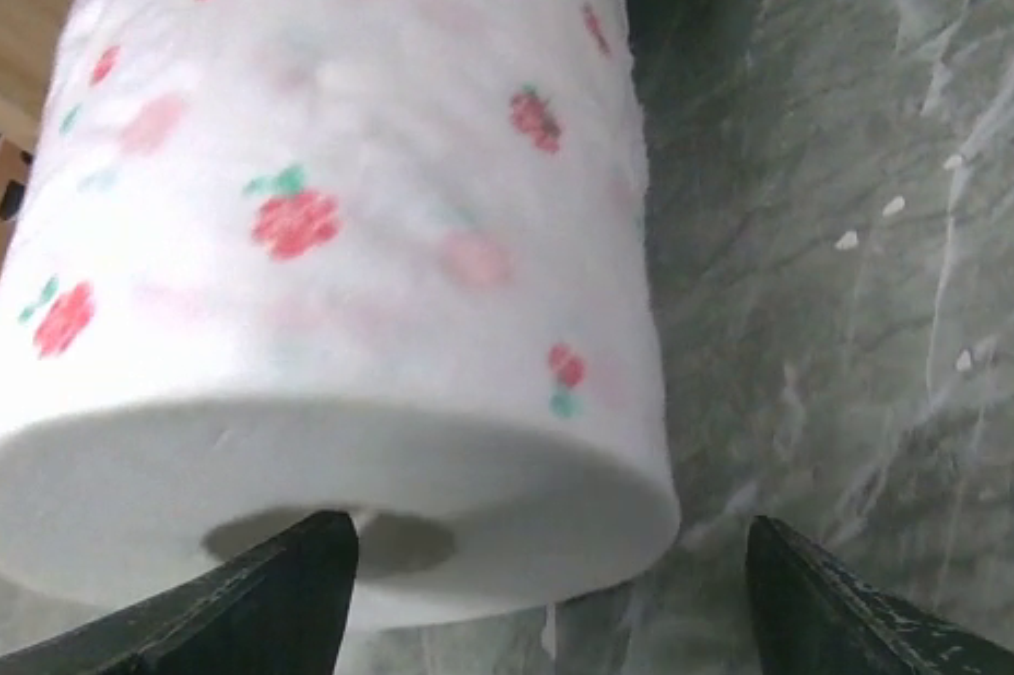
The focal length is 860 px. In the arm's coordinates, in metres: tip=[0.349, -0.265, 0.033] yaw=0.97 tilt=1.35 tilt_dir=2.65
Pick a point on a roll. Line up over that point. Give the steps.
Roll: at (324, 234)
Where the gripper would land: (588, 543)
Error right in the image ~ 0.000 m
Error up in the image ~ 0.016 m
Image right, in the arm's axes = (cos(yaw), sin(yaw)) = (cos(0.97), sin(0.97)) = (0.565, 0.825)
Image up, in the arm's axes = (-sin(yaw), cos(yaw)) = (-0.825, 0.565)
Move = error right * image right + error up * image up = 0.000 * (0.565, 0.825) + 0.016 * (-0.825, 0.565) = (-0.013, 0.009) m
Goal = tip + move = (0.349, -0.265) + (-0.013, 0.009) = (0.336, -0.256) m
Distance to move = sqrt((-0.013)**2 + 0.009**2) = 0.016 m
Already lined up (within 0.02 m)? 0.016 < 0.02, so yes
